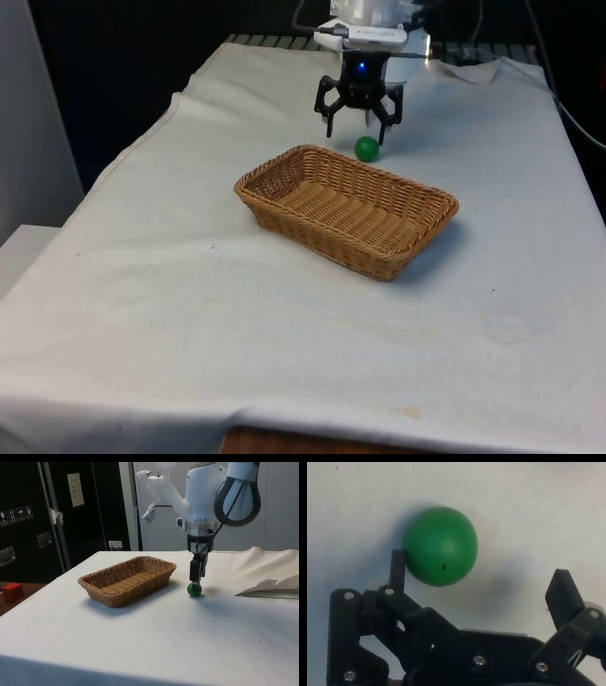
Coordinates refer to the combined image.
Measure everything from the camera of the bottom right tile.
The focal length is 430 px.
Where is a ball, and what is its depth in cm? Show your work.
Location: (440, 545)
Endpoints: (430, 507), (450, 584)
Apparent size = sqrt((450 - 430)**2 + (584 - 507)**2) = 80 px
Physical size ~ 4.3 cm
Distance from the camera = focal length * physical size / apparent size = 430 * 4.3 / 80 = 23.1 cm
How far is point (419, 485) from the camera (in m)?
0.243
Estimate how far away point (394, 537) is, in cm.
26.0
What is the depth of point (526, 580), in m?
0.288
